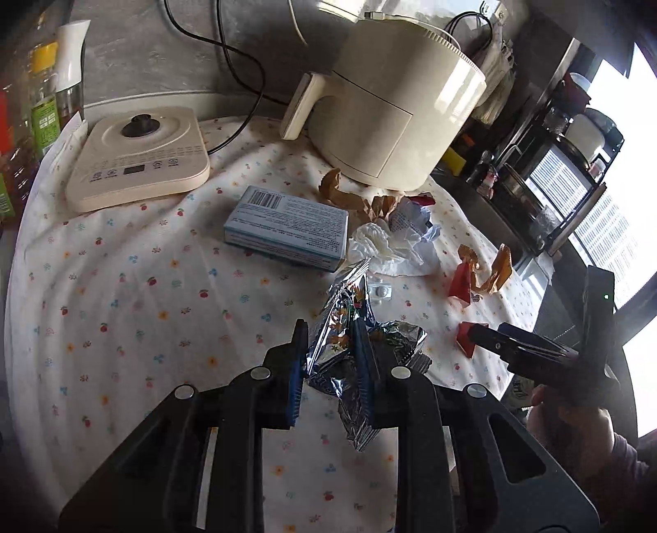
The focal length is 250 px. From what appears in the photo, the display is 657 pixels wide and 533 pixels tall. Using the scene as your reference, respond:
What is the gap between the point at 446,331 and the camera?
0.245 meters

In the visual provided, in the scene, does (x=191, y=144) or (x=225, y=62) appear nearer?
(x=191, y=144)

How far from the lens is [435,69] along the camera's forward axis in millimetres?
221

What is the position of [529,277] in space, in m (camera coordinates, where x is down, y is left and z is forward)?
(0.036, -0.480, 0.461)

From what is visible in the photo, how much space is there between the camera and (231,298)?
18.5cm

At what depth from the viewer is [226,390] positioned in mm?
64

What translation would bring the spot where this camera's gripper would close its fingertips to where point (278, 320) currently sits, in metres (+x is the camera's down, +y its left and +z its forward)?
(0.010, 0.038, 0.059)

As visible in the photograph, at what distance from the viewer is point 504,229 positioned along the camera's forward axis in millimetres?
622

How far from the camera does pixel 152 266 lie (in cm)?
17.0

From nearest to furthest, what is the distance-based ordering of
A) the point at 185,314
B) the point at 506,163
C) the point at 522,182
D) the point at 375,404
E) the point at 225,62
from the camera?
the point at 375,404 < the point at 185,314 < the point at 225,62 < the point at 522,182 < the point at 506,163

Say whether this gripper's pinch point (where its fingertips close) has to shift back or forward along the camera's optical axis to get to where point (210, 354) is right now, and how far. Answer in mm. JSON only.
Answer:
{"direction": "forward", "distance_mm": 22}

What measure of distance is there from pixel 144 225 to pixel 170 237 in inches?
1.17

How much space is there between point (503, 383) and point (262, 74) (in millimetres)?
529

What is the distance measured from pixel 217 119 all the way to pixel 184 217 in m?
0.232

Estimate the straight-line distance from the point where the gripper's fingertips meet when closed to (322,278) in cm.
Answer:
9.9

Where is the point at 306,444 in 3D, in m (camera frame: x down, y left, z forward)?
(0.121, 0.015, 0.136)

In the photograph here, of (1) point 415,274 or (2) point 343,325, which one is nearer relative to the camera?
(2) point 343,325

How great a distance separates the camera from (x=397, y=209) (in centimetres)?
28.5

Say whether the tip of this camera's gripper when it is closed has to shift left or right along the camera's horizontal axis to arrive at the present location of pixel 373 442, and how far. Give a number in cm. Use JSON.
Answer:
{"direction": "right", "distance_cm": 3.3}

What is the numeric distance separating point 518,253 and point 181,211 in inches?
29.79

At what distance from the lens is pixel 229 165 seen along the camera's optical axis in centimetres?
27.5

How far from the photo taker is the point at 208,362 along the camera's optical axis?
149 millimetres

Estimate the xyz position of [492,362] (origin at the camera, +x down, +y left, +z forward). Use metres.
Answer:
(0.122, -0.201, 0.243)

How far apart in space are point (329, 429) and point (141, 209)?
0.248m

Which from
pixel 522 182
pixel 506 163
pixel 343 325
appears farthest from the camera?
pixel 506 163

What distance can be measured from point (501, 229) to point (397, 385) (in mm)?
764
